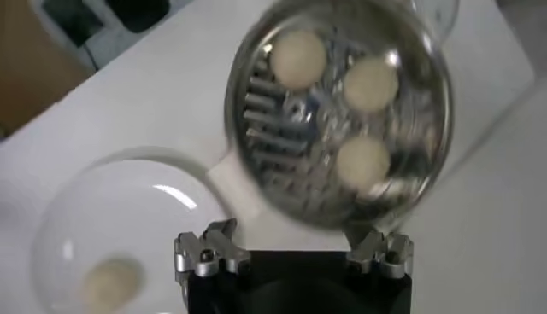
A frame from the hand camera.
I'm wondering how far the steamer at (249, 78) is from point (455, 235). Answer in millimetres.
~582 mm
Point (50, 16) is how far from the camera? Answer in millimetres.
~909 mm
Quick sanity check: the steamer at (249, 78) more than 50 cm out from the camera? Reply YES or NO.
NO
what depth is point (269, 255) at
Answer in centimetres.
~16 cm
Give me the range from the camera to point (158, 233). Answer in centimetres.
~49 cm
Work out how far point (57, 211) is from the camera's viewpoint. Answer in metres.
~0.45 m
